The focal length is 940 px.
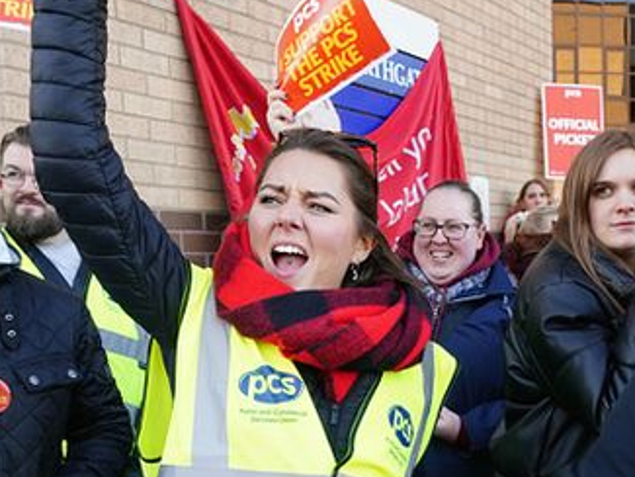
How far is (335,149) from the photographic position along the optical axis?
6.69ft

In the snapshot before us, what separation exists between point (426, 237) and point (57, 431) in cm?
171

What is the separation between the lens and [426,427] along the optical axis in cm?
199

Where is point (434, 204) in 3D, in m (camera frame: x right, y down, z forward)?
(0.48, -0.14, 3.82)

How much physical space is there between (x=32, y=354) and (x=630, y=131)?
168 centimetres

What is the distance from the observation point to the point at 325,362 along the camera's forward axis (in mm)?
1828

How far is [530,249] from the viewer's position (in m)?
5.52

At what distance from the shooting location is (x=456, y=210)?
3.74 meters

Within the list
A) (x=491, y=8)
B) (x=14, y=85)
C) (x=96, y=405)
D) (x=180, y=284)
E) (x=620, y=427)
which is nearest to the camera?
(x=620, y=427)

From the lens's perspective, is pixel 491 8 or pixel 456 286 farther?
pixel 491 8

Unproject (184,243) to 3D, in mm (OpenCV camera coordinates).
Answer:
(-617, 40, 4951)

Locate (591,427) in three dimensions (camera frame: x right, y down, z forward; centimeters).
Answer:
(66, 46, 218)

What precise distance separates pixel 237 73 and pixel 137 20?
1.80ft

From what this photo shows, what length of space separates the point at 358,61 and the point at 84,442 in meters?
1.93

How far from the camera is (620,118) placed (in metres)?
17.9

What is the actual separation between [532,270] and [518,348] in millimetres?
210

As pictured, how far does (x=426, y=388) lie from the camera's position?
199 centimetres

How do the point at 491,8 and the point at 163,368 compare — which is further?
the point at 491,8

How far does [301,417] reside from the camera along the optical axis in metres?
1.81

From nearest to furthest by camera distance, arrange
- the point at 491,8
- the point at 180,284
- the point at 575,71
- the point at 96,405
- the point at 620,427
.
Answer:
the point at 620,427 → the point at 180,284 → the point at 96,405 → the point at 491,8 → the point at 575,71

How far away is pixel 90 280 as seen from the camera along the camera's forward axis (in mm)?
3522

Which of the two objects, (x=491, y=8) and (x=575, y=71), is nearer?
(x=491, y=8)

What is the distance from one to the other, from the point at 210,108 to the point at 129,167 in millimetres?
566
